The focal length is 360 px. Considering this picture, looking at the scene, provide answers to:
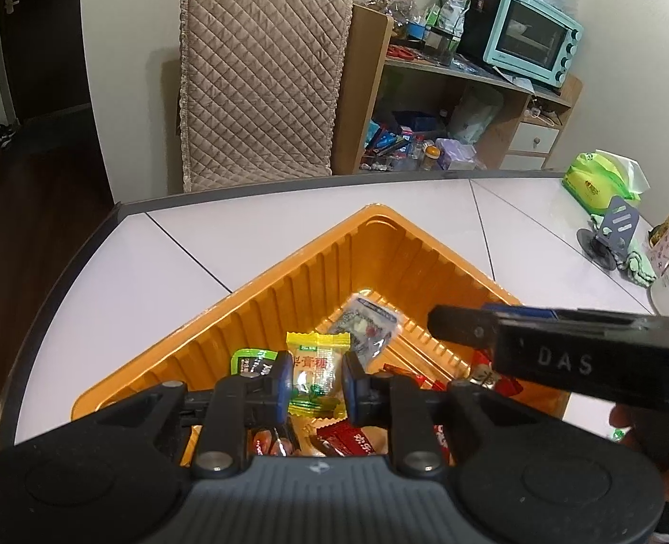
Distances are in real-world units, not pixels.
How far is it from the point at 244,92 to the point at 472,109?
0.81 metres

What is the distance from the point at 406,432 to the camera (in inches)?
2.80

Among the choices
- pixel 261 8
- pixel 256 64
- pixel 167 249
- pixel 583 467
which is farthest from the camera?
pixel 256 64

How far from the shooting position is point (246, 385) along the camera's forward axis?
9.6 cm

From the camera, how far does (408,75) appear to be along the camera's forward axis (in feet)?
3.88

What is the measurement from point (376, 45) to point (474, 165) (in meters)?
0.55

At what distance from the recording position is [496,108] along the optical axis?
105.4 cm

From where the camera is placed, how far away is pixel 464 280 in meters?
0.26

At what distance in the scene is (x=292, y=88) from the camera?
85.0 centimetres

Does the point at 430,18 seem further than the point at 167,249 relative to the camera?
Yes

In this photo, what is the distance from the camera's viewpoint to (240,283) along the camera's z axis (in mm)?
300

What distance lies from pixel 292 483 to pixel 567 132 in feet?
5.03

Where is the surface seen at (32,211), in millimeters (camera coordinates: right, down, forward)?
(-1445, -292, 1227)

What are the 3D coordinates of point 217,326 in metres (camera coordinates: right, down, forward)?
(-0.067, 0.031, 0.195)

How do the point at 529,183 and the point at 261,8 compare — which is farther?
the point at 261,8

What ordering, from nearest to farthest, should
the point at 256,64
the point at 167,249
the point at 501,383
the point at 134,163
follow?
the point at 501,383
the point at 167,249
the point at 256,64
the point at 134,163

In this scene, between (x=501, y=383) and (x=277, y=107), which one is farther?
(x=277, y=107)

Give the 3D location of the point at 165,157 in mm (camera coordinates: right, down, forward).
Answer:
(-599, -411, 1121)

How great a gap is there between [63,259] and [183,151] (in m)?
0.74

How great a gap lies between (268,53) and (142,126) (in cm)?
53.8

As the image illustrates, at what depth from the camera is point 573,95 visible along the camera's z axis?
1019 mm

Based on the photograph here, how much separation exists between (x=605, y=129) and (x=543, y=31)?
421 millimetres

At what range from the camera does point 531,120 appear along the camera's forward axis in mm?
1046
